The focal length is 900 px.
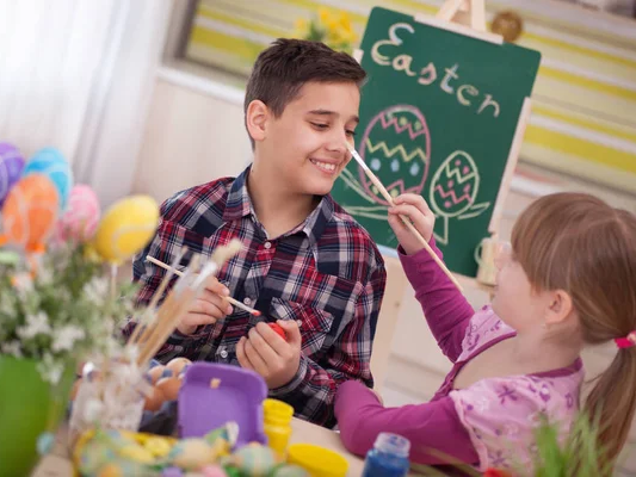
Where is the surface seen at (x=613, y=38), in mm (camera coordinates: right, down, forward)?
(1184, -800, 3636)

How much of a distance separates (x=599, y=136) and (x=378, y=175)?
1.47 meters

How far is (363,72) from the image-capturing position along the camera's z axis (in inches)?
71.1

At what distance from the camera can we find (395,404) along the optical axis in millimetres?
3639

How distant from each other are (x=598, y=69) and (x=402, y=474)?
2.96 meters

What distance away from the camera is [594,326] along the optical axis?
1.34 m

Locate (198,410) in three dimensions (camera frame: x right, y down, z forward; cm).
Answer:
(-15, 21, 112)

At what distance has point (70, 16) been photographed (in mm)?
3290

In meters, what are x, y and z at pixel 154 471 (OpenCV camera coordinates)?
(-0.17, 0.24, 0.94)

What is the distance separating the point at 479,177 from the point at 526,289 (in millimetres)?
1287

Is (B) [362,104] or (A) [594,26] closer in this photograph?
(B) [362,104]

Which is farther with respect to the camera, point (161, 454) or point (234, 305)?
point (234, 305)

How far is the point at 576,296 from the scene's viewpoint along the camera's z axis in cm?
133

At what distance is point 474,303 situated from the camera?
3574 millimetres

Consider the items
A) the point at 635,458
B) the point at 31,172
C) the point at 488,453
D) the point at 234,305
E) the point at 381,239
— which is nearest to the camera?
the point at 31,172

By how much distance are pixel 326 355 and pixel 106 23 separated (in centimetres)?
226

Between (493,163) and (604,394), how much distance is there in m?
1.36

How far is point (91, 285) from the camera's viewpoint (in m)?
0.90

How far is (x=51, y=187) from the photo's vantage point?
897mm

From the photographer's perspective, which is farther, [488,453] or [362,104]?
[362,104]

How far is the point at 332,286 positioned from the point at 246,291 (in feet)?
0.54

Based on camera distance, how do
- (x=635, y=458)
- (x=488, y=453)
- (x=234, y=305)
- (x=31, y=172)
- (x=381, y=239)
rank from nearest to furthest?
1. (x=31, y=172)
2. (x=488, y=453)
3. (x=234, y=305)
4. (x=381, y=239)
5. (x=635, y=458)

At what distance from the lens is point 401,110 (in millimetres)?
2615
